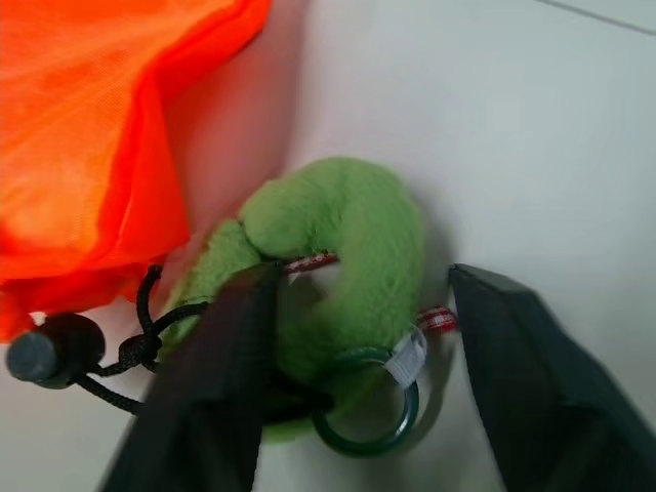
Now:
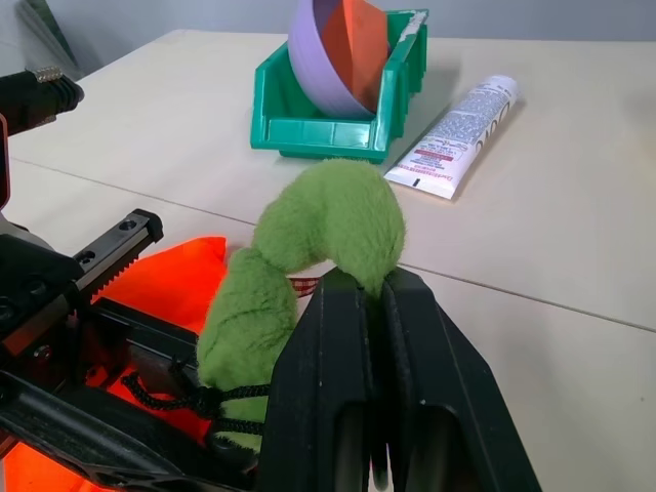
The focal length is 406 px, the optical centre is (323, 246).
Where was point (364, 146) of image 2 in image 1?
out of view
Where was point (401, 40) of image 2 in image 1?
out of view
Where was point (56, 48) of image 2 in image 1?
out of view
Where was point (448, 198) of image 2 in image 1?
out of view
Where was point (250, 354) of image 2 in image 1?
moved
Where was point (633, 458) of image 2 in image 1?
out of view
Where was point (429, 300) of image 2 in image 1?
on the gripper
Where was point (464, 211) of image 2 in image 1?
out of view
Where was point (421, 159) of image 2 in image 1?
out of view
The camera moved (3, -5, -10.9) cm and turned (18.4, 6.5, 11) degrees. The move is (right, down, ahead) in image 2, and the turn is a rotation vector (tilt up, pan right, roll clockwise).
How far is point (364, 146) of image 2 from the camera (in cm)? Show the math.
Match in image 1: out of view, so can't triangulate
Estimated depth ≈ 32.6 cm
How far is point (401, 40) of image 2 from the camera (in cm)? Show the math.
Match in image 1: out of view, so can't triangulate
Estimated depth ≈ 36.0 cm
